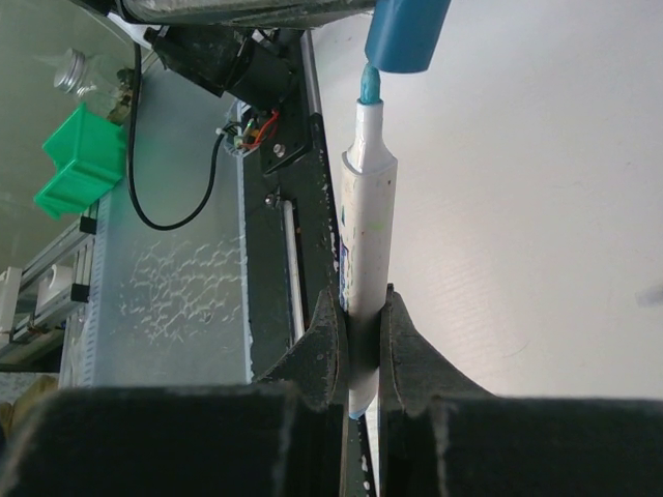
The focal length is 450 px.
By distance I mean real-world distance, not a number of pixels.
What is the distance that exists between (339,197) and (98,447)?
395 millimetres

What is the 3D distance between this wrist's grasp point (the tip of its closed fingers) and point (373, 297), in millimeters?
35

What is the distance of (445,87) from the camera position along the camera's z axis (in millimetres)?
370

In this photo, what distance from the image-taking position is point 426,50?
77 mm

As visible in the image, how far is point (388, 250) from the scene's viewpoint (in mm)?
110

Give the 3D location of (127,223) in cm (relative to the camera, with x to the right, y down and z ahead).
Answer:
(-31.2, -3.9, 71.7)

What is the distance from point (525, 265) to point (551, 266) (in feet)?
0.056

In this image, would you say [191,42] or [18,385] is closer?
[191,42]

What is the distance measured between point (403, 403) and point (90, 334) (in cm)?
74.7

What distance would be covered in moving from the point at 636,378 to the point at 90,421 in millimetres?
275

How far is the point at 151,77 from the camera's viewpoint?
80.9cm

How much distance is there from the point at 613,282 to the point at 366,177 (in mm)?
223

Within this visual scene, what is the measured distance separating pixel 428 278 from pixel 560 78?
172 millimetres

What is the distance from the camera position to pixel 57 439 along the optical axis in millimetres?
34

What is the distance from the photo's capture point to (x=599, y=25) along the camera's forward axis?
0.292 m

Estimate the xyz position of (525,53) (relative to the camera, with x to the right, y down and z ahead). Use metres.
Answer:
(0.148, -0.148, 0.325)

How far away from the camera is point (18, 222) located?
100.29 inches

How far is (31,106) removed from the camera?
2.177 metres

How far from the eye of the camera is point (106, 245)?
75.0 centimetres

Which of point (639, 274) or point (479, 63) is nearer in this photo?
point (639, 274)

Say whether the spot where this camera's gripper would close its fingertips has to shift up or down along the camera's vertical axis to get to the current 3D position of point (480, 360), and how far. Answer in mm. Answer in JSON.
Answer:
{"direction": "down", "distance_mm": 59}

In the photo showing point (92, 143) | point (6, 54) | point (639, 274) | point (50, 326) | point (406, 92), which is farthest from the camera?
point (6, 54)

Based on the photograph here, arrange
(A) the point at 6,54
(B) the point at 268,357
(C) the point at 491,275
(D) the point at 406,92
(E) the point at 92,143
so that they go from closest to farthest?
1. (C) the point at 491,275
2. (D) the point at 406,92
3. (B) the point at 268,357
4. (E) the point at 92,143
5. (A) the point at 6,54

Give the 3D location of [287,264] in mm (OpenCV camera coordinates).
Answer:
(-42, 16, 443)

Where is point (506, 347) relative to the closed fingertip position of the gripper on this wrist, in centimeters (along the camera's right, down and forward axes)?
(10.2, 4.8, 13.3)

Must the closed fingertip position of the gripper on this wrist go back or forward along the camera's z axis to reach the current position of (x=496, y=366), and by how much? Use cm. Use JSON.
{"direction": "forward", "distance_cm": 13.5}

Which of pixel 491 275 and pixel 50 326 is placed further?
pixel 50 326
